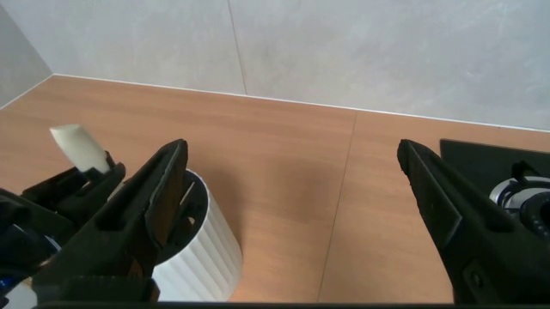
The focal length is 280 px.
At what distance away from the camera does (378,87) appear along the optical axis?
708mm

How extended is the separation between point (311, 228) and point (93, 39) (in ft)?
2.829

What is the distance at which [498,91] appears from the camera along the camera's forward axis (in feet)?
2.067

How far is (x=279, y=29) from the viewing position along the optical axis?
0.667m

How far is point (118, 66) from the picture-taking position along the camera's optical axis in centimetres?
92.2

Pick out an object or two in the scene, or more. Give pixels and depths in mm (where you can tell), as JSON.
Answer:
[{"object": "black hob", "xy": [507, 172], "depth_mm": 568}, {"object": "wooden countertop", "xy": [292, 129], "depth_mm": 723}, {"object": "white ribbed utensil holder", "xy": [206, 251], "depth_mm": 342}, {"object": "cream utensil handle", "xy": [79, 146]}]

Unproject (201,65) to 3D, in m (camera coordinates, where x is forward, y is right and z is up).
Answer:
(0.816, -0.205, 0.255)

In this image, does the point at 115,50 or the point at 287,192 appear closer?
the point at 287,192

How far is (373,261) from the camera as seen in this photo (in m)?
0.481

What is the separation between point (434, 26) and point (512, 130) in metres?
0.325

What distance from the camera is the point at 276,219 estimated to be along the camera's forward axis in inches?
21.77

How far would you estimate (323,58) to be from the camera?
68.7 cm

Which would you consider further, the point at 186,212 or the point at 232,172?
the point at 232,172

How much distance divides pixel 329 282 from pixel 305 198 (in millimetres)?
169

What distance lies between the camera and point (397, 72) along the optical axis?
2.181 ft

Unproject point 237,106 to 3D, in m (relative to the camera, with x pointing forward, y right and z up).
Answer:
(0.811, -0.100, 0.137)

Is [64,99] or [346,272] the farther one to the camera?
[64,99]

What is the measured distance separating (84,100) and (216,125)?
492 mm
